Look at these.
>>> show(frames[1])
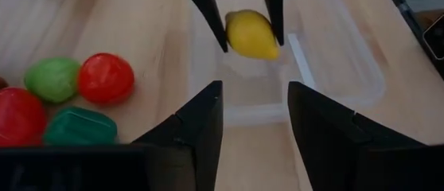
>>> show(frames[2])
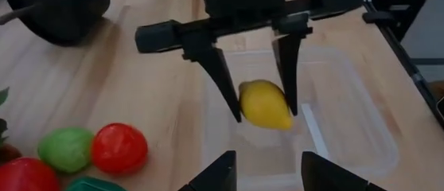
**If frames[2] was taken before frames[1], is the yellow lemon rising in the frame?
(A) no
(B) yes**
B

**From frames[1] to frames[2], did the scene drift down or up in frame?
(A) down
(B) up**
A

